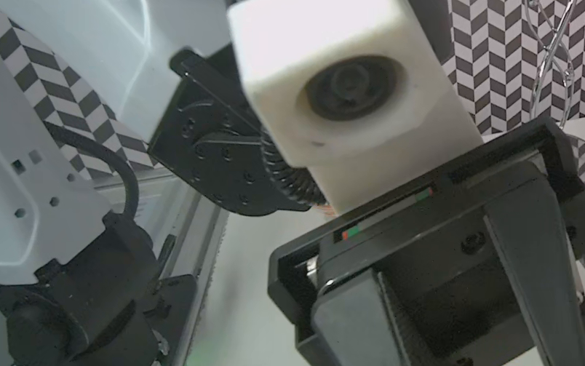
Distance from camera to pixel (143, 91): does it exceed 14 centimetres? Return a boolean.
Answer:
true
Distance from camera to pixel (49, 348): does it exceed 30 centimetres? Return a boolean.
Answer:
true
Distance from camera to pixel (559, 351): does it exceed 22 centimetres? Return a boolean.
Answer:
false
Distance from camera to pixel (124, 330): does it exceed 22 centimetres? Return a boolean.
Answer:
true
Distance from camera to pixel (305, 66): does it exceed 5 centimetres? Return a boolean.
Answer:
true
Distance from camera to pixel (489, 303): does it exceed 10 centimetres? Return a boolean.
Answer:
true
